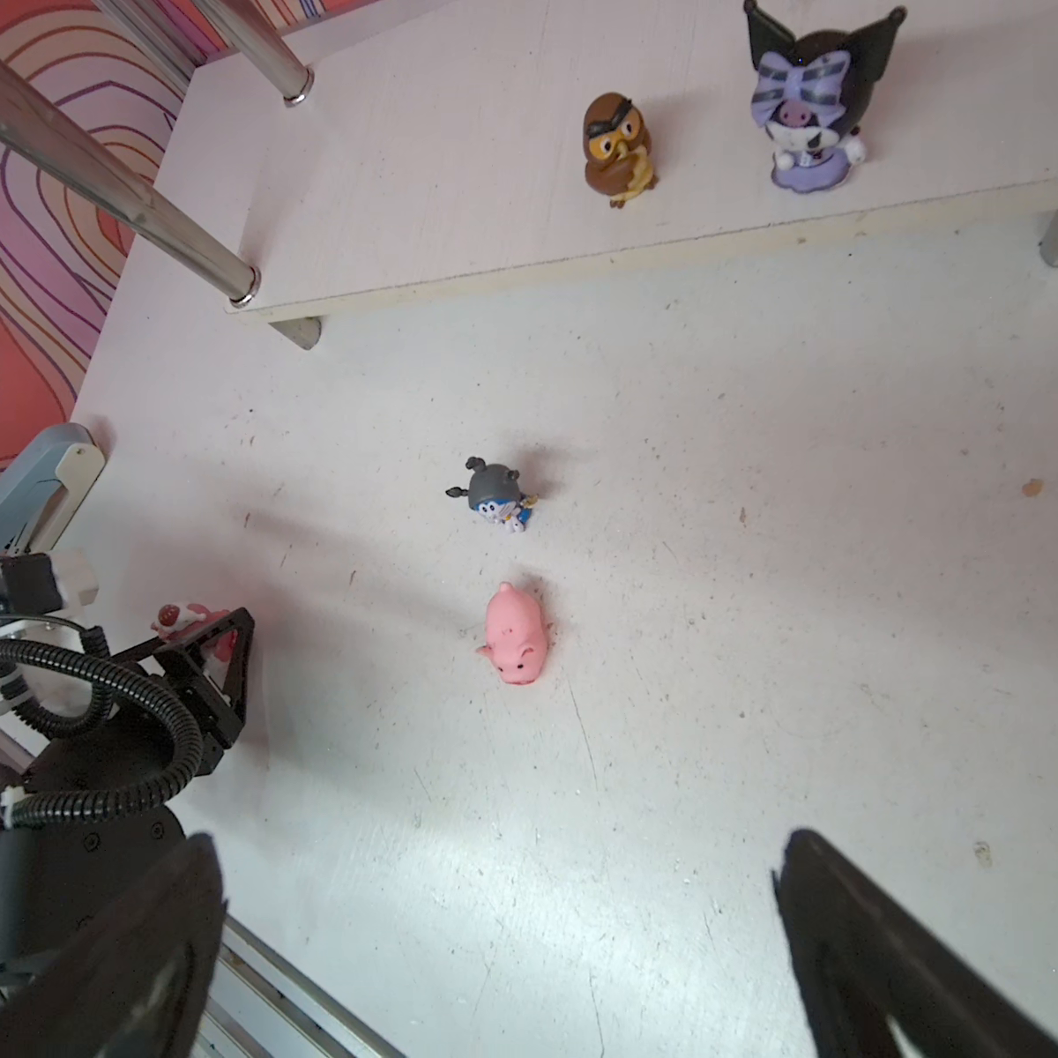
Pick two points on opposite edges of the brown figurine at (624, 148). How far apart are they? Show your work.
Real span ≈ 3.0 cm
Endpoints: (587, 155), (651, 144)
Span in pixels = sqrt((651 - 587)^2 + (155 - 144)^2) = 65 px
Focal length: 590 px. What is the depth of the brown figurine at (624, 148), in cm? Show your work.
Distance = focal length * real span / span in pixels = 590 * 3.0 / 65 = 27.2 cm
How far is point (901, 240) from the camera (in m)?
0.296
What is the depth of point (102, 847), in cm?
23.1
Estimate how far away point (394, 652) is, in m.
0.377
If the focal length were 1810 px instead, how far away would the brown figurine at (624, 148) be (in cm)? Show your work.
Distance = focal length * real span / span in pixels = 1810 * 3.0 / 65 = 83.5 cm
